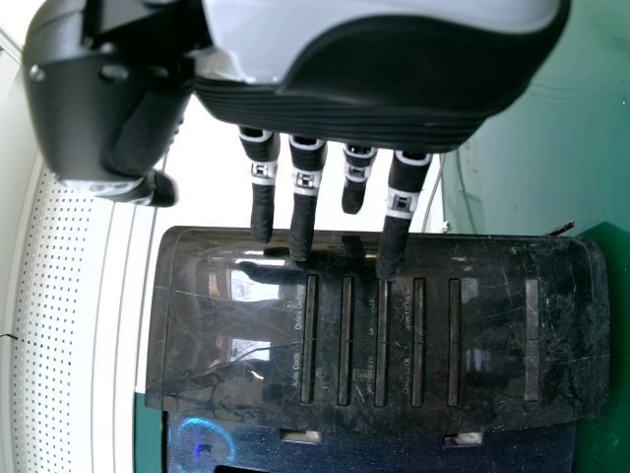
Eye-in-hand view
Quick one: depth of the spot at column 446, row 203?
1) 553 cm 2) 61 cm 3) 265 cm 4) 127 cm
2
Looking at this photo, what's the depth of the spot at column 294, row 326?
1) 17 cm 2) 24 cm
1
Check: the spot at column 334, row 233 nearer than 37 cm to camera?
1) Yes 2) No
1
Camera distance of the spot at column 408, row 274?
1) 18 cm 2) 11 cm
1
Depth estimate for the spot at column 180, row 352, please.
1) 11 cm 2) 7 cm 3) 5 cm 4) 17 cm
4
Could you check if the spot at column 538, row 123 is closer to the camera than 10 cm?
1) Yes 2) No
2
